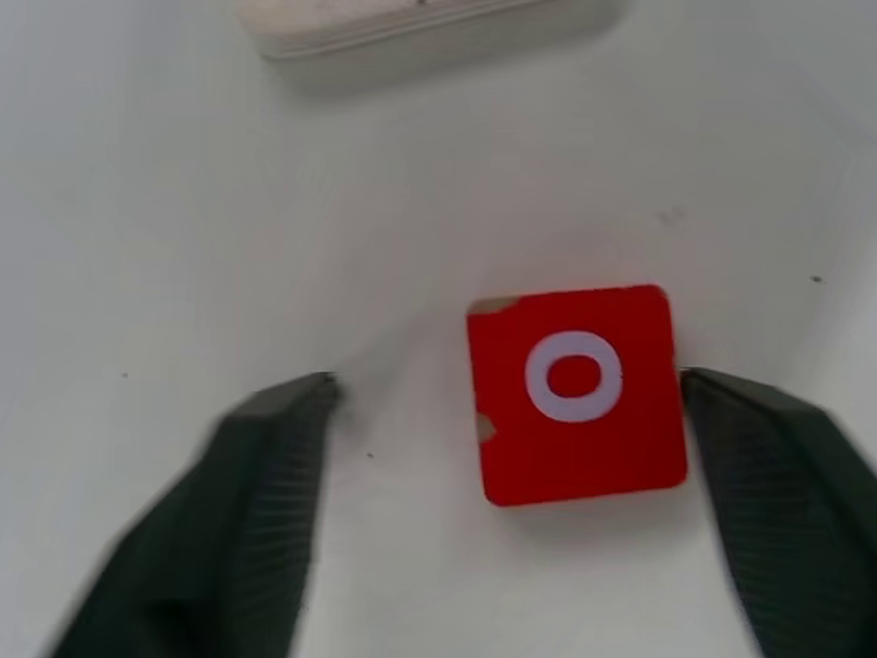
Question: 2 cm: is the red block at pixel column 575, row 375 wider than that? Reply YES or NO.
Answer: YES

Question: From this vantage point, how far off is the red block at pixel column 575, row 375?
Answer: 9.6 cm

